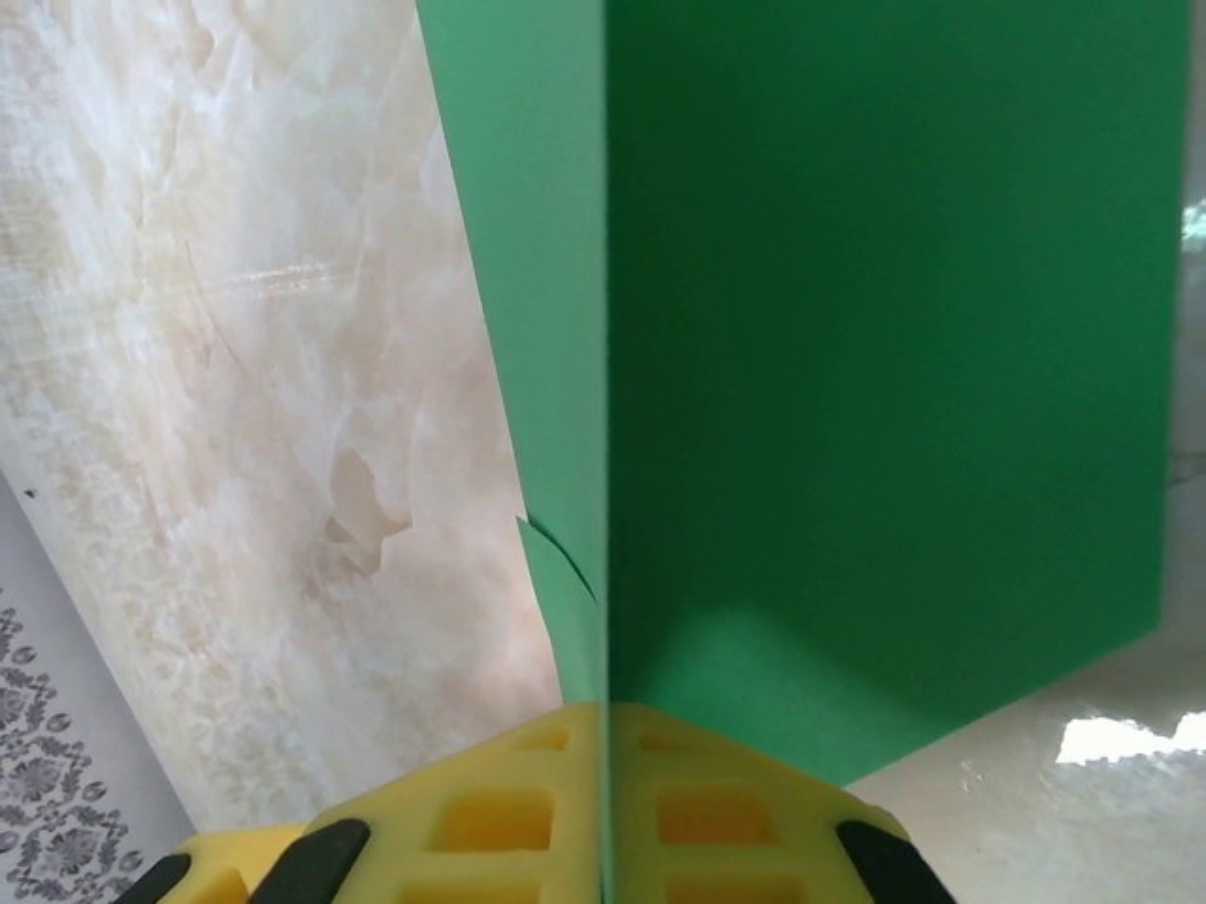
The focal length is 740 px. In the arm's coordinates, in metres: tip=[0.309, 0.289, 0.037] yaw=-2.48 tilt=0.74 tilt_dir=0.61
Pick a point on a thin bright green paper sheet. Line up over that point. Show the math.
Thin bright green paper sheet: pixel (886, 377)
Where the gripper would land: (721, 645)
Offset right in the image ≈ 0.018 m
Offset up in the image ≈ 0.046 m
Image right, in the arm's axes = (cos(yaw), sin(yaw)) = (cos(-2.48), sin(-2.48)) = (-0.789, -0.614)
Image up, in the arm's axes = (-sin(yaw), cos(yaw)) = (0.614, -0.789)
Move = offset right × image right + offset up × image up = 0.018 × (-0.789, -0.614) + 0.046 × (0.614, -0.789) = (0.014, -0.047) m
Goal = tip + move = (0.309, 0.289) + (0.014, -0.047) = (0.323, 0.242) m
Distance to move = √(0.014² + (-0.047)²) = 0.049 m
Lined up already (within 0.02 m)? 0.049 ≥ 0.02, so no
